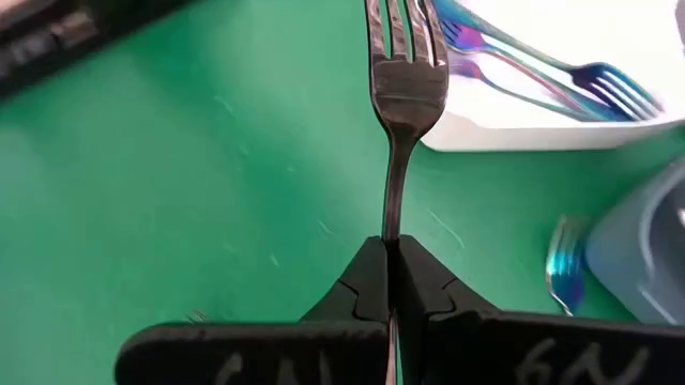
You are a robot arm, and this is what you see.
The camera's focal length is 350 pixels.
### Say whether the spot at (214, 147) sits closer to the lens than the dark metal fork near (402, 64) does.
No.

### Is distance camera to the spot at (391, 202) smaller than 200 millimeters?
Yes.

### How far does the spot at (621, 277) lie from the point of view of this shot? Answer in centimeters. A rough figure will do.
It's about 22 centimeters away.

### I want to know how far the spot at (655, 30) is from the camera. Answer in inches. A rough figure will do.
I'd estimate 10 inches.

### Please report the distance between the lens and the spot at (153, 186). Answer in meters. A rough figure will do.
Depth: 0.29 meters.

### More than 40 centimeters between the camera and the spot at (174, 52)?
No.

